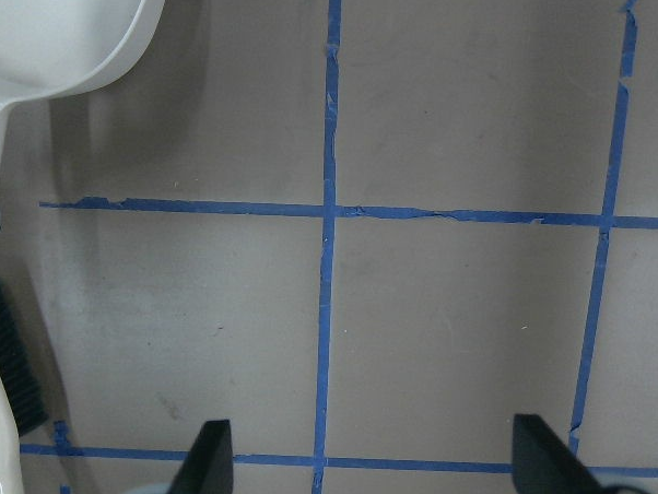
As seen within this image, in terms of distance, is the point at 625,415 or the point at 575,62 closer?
the point at 575,62

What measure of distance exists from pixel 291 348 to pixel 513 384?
206 mm

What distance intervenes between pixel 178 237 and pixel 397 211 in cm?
19.1

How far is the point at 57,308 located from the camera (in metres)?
0.458

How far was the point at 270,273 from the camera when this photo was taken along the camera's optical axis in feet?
1.470

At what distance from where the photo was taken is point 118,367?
0.468 m

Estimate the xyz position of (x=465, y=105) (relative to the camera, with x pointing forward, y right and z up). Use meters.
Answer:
(0.418, 0.112, 0.116)

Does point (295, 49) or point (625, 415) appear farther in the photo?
point (625, 415)

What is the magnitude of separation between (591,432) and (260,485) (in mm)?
317

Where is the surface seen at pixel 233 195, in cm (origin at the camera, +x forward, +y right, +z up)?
(43.5, -8.2, 4.4)

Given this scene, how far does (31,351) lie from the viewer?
46.6 centimetres

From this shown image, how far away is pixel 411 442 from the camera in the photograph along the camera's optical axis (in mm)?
477

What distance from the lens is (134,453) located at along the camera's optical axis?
0.482m

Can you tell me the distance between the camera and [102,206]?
17.30 inches

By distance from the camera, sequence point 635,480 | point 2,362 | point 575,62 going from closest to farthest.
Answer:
point 575,62, point 2,362, point 635,480

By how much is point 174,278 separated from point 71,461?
0.701 feet

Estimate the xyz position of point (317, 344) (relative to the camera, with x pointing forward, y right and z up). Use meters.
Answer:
(0.460, -0.010, -0.089)

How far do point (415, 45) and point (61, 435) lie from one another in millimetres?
476

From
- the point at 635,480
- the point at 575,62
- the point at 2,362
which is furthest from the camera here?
the point at 635,480

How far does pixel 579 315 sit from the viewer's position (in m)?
0.450

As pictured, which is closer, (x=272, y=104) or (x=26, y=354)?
(x=272, y=104)

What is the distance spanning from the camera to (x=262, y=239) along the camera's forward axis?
0.442 metres

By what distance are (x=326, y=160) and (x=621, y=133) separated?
245 millimetres
